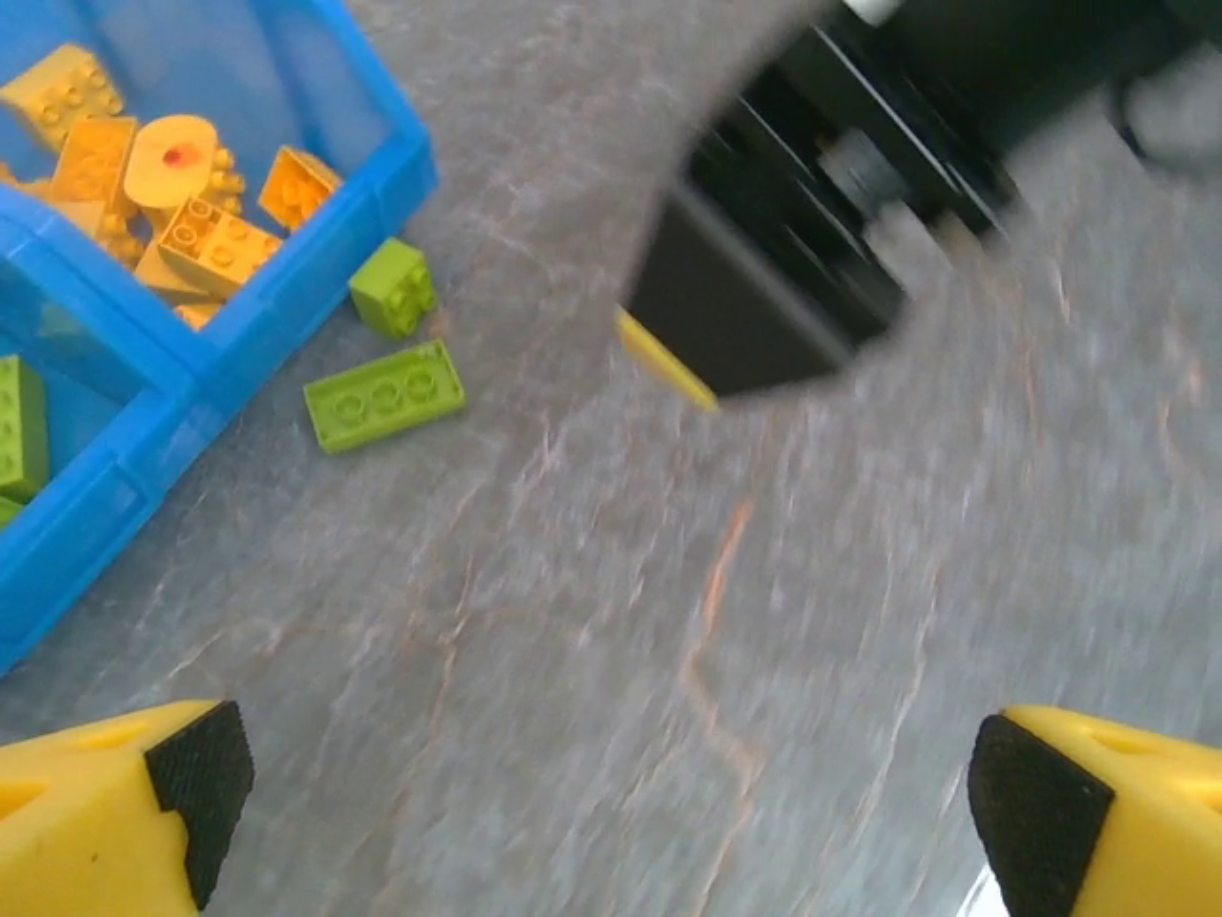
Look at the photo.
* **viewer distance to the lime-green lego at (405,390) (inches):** 13
